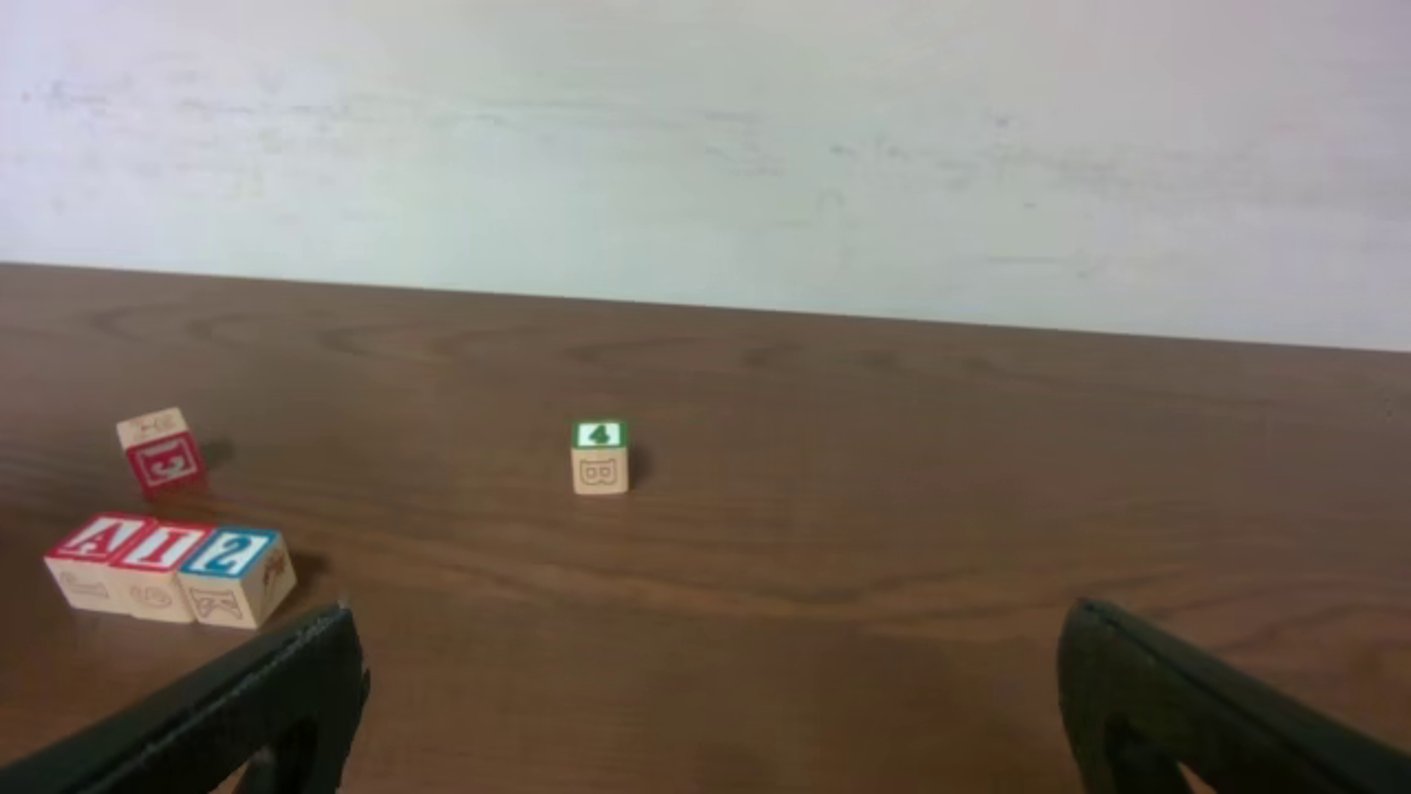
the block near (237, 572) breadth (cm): 4.8
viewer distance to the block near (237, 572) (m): 0.292
